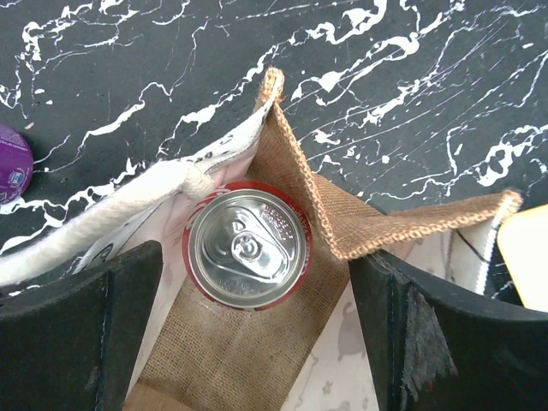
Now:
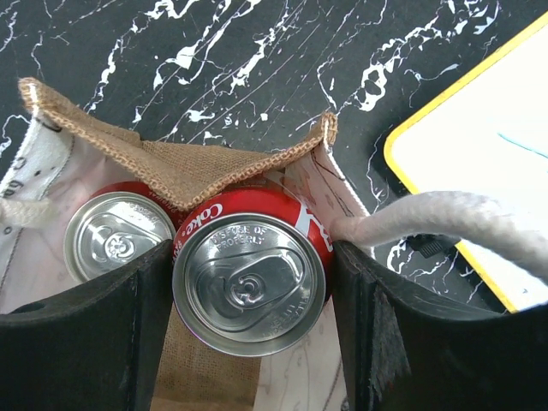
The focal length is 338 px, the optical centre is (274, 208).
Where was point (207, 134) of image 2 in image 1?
[327, 158]
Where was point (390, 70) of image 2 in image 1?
[517, 154]
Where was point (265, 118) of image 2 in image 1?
[385, 161]
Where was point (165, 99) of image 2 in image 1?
[298, 113]
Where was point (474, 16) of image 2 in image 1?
out of view
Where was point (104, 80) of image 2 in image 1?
[248, 78]
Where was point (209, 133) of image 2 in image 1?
[329, 157]
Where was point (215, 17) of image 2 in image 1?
[368, 54]
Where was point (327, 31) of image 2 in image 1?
[468, 99]
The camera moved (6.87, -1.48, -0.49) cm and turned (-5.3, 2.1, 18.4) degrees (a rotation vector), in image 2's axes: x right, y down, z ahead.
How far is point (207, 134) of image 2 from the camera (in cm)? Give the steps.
Same point in image 1: (327, 158)
Lens distortion: small
Without the rotation = (327, 158) rotated by (5.3, -2.1, -18.4) degrees = (292, 114)
Shift in x = 292 - 207 = 85 px
Pixels from centre = 292 - 274 = 18 px
Depth = (focal length * move right - pixels from centre * move ahead) / shift = (338 * 6.87 - 18 * (-0.49)) / 85 = (2322.06 - (-8.82)) / 85 = 2330.88 / 85 = 27.4 cm
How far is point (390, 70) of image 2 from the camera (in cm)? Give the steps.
Same point in image 1: (517, 154)
Lens distortion: small
Without the rotation = (517, 154) rotated by (5.3, -2.1, -18.4) degrees = (471, 50)
Shift in x = 471 - 390 = 81 px
Pixels from centre = 471 - 274 = 197 px
Depth = (focal length * move right - pixels from centre * move ahead) / shift = (338 * 6.87 - 197 * (-0.49)) / 81 = (2322.06 - (-96.53)) / 81 = 2418.59 / 81 = 29.9 cm
